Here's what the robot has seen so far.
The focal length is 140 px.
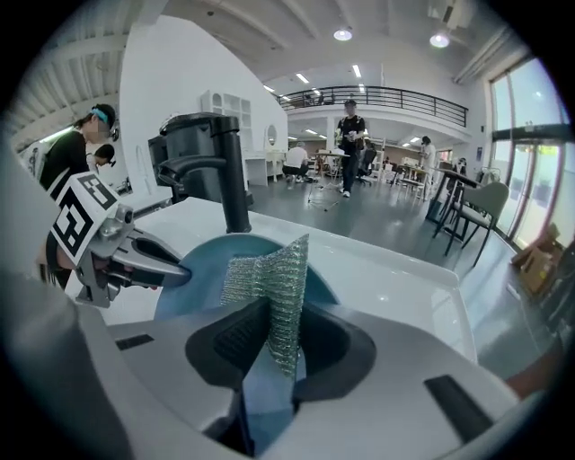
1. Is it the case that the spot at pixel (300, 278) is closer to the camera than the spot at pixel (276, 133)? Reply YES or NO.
YES
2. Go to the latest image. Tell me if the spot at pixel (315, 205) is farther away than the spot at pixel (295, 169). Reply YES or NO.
NO
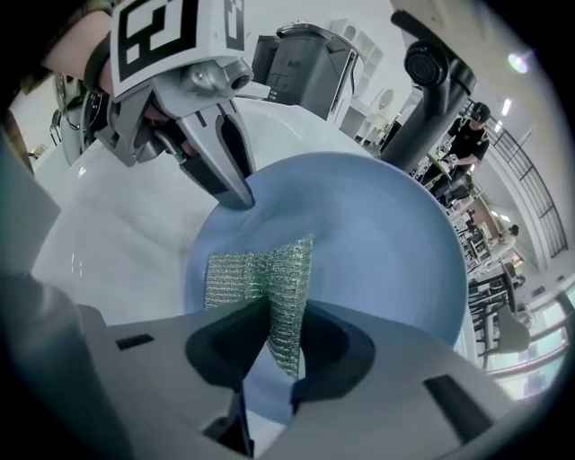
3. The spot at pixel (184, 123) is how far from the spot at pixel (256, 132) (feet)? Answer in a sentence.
The spot at pixel (256, 132) and the spot at pixel (184, 123) are 0.8ft apart.
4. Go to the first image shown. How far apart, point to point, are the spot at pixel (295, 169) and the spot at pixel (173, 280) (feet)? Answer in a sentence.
The segment joining the spot at pixel (295, 169) and the spot at pixel (173, 280) has a length of 10.6ft.
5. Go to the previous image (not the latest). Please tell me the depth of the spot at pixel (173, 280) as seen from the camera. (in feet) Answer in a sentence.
In camera coordinates, the spot at pixel (173, 280) has a depth of 0.4ft.
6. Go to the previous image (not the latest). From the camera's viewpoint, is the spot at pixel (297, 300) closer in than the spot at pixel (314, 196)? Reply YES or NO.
YES
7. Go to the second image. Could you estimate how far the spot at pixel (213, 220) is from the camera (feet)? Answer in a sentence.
The distance between the lens and the spot at pixel (213, 220) is 0.5ft.
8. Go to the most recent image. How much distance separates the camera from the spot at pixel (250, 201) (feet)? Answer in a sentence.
The spot at pixel (250, 201) has a depth from the camera of 0.4ft.
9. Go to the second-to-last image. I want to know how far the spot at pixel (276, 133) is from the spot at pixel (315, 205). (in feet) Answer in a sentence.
The estimated distance from the spot at pixel (315, 205) to the spot at pixel (276, 133) is 9.0ft.
